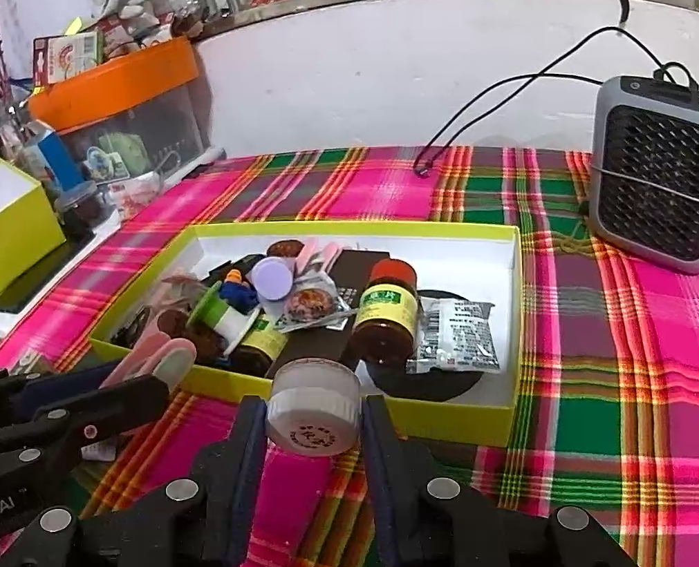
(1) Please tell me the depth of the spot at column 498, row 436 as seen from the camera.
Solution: 185 millimetres
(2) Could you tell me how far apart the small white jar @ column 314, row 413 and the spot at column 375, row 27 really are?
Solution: 595 millimetres
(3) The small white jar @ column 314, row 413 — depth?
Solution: 109 millimetres
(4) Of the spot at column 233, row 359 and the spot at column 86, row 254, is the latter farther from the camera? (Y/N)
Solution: Y
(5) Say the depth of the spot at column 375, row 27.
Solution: 541 millimetres
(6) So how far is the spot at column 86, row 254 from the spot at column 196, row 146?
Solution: 311 millimetres
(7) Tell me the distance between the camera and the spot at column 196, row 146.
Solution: 686 millimetres
